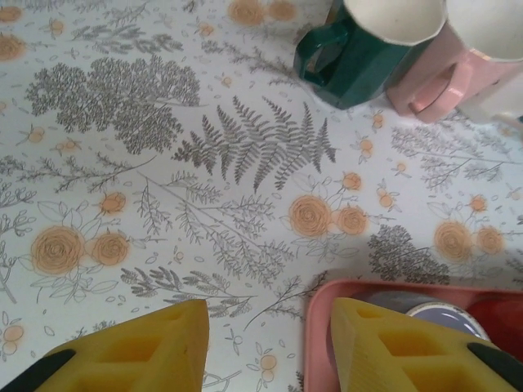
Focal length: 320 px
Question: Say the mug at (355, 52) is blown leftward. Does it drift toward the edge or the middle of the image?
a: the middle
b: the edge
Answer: a

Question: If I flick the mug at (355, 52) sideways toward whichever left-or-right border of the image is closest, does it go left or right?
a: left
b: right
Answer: b

